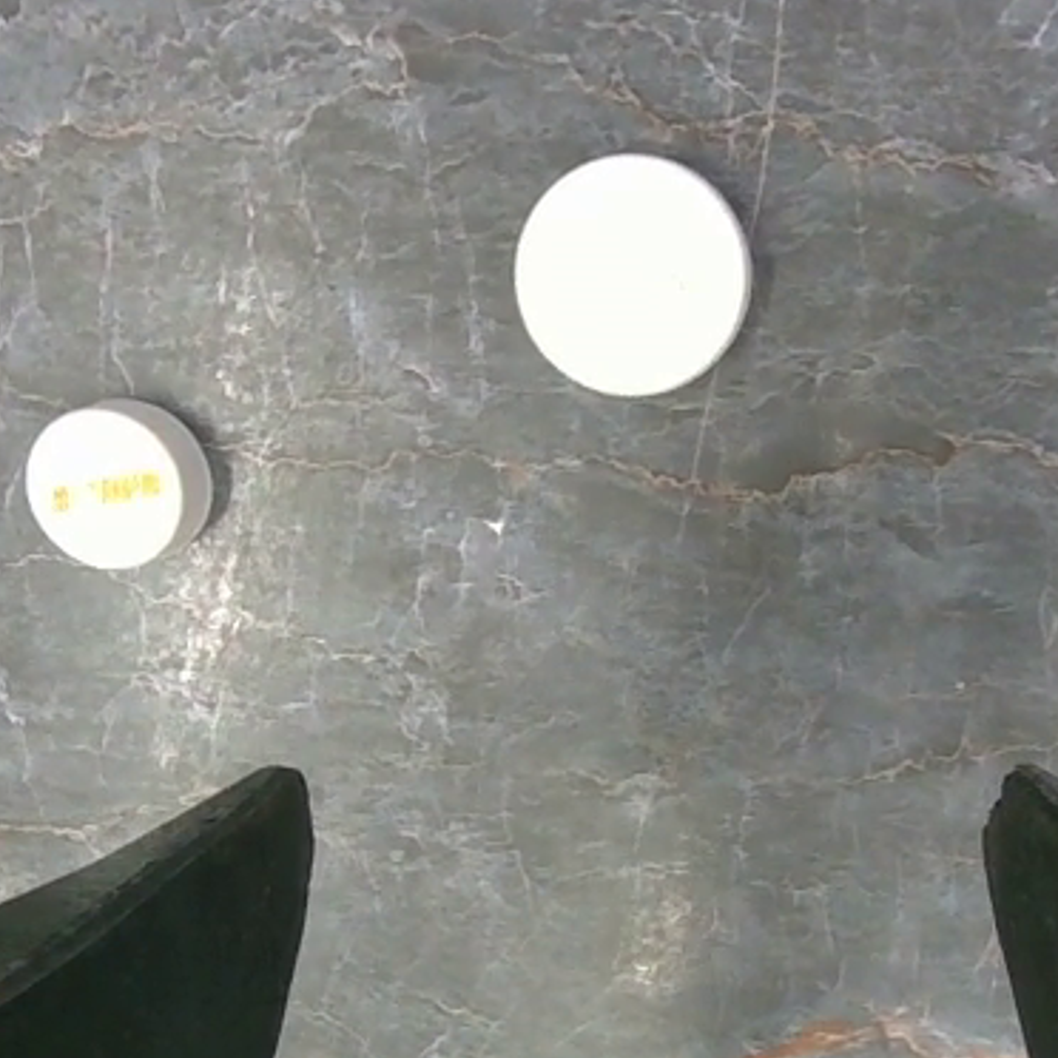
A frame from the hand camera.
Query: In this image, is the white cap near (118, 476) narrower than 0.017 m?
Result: No
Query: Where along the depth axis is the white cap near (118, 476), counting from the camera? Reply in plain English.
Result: The white cap near (118, 476) appears at a camera distance of 0.215 m.
